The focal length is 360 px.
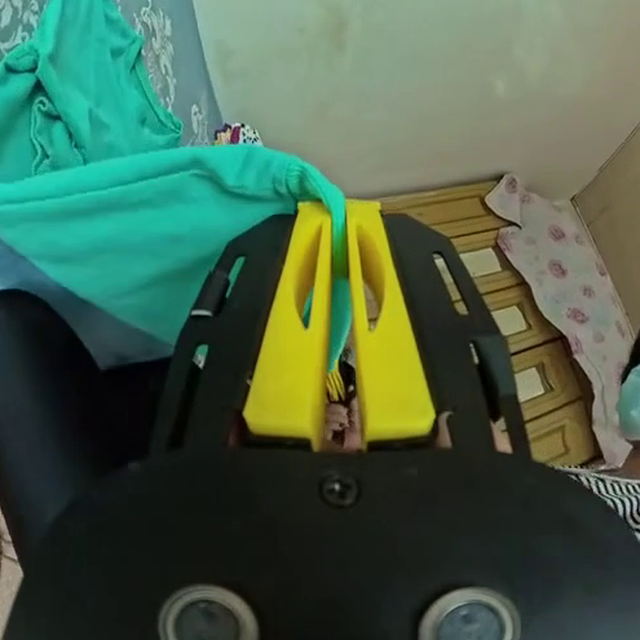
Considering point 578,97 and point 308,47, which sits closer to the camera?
point 308,47

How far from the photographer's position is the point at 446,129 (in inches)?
93.48

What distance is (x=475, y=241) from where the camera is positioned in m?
2.961

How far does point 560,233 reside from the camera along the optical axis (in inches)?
116.87

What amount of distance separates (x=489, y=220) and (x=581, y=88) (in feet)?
4.715

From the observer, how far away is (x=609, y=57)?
1707 mm

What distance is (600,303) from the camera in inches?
108.40

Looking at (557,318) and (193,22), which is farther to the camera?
(557,318)

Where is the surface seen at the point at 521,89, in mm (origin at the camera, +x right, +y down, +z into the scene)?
(1502, -1597, 2023)

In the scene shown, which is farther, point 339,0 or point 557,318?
point 557,318

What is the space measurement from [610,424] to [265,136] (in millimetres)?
3554

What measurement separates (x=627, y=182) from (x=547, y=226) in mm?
1413

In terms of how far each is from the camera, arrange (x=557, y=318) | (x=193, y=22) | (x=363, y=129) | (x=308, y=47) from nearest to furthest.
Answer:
1. (x=193, y=22)
2. (x=308, y=47)
3. (x=363, y=129)
4. (x=557, y=318)

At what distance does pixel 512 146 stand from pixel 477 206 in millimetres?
643

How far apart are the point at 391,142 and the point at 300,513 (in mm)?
2786

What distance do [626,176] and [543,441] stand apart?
3.010 m

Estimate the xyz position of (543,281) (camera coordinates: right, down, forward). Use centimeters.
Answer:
(193.3, -24.0, 280.2)

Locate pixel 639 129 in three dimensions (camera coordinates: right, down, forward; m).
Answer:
(3.500, -1.784, 2.594)

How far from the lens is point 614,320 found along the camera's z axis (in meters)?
2.708

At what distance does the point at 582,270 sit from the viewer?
2860mm

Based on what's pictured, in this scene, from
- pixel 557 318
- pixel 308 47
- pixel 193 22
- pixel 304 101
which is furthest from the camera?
pixel 557 318

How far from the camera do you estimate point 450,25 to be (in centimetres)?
147.2

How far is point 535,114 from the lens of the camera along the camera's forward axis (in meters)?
2.307
